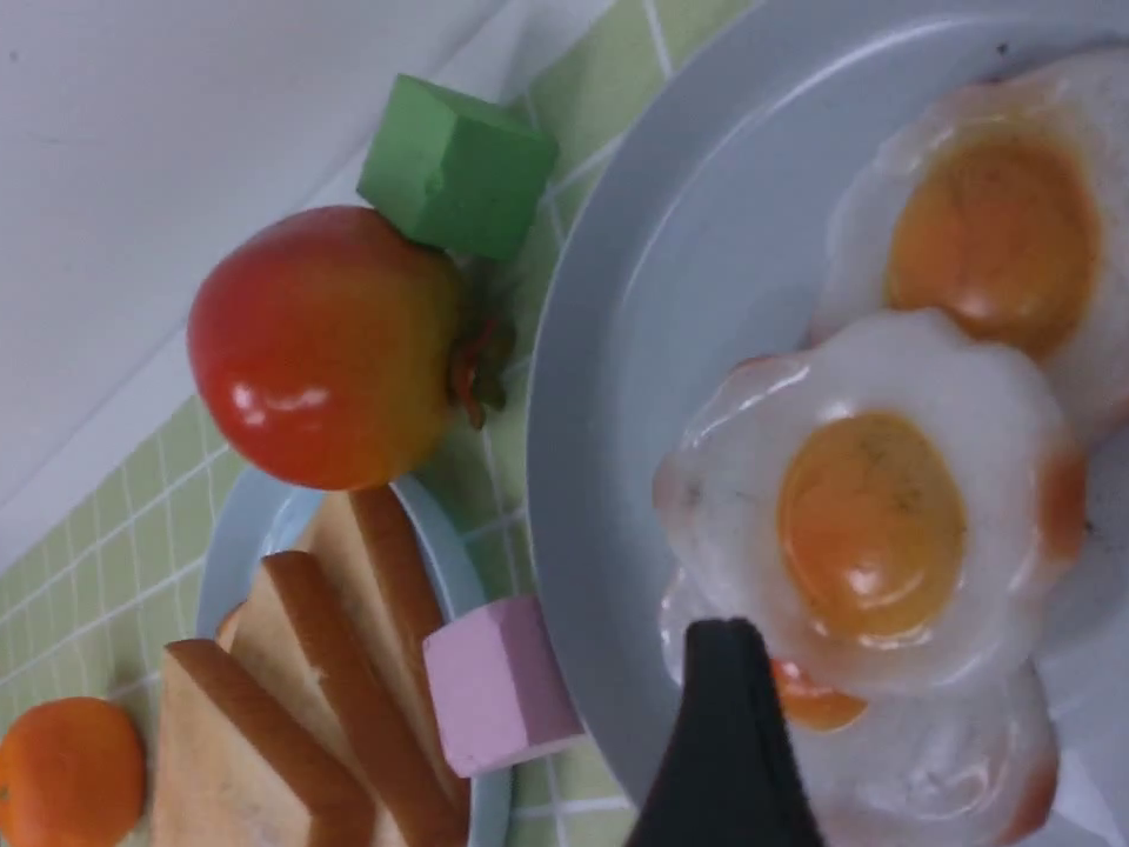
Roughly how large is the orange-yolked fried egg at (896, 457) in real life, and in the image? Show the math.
True size ≈ 6.9 cm
Opposite edges: (793, 661), (960, 332)
Size in the image = sqrt((960 - 793)^2 + (661 - 332)^2) = 369 px
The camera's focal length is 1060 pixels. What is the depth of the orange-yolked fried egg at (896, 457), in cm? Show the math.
Distance = focal length * true size / size in the image = 1060 * 6.9 / 369 = 19.8 cm
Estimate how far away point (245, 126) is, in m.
0.332
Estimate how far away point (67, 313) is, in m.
0.435
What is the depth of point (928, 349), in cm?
18.2
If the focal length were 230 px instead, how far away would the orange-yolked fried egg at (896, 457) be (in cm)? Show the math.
Distance = focal length * true size / size in the image = 230 * 6.9 / 369 = 4.3 cm
